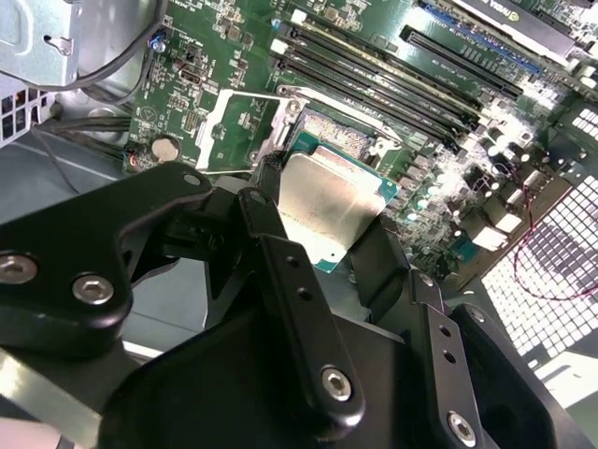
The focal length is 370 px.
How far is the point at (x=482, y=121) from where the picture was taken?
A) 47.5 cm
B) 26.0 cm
B

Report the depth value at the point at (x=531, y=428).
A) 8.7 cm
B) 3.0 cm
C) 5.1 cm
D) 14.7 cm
A

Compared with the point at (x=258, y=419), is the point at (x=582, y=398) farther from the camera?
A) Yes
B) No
A

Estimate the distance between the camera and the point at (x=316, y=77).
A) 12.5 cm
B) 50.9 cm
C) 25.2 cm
C

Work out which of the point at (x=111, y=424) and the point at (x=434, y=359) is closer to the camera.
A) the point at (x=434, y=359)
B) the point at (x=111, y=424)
B

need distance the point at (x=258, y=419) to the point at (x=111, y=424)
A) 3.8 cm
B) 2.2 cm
B

